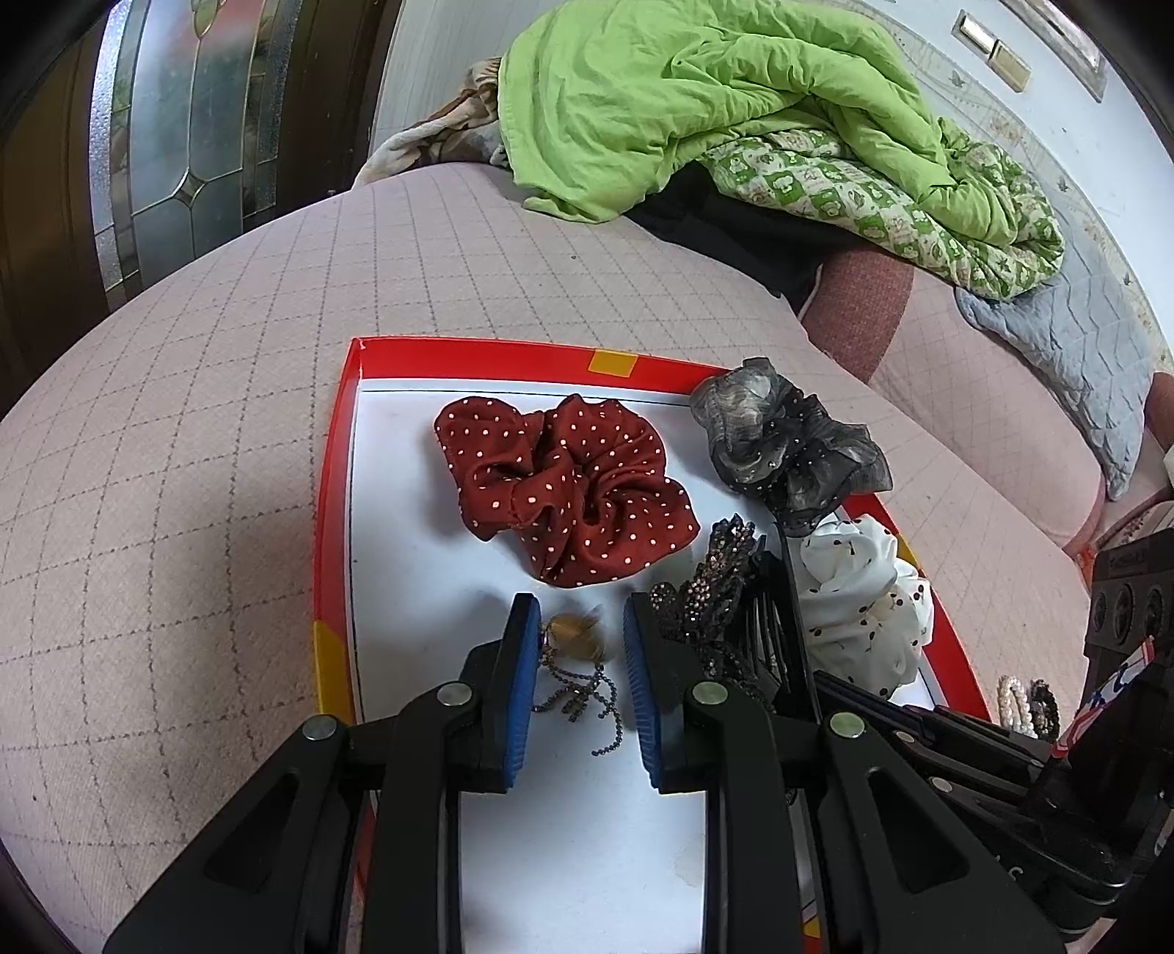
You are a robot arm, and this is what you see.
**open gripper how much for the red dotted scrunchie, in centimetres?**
Approx. 6.1 cm.

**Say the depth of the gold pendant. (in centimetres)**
Approx. 13.4 cm.

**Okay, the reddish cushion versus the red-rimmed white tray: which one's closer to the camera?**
The red-rimmed white tray.

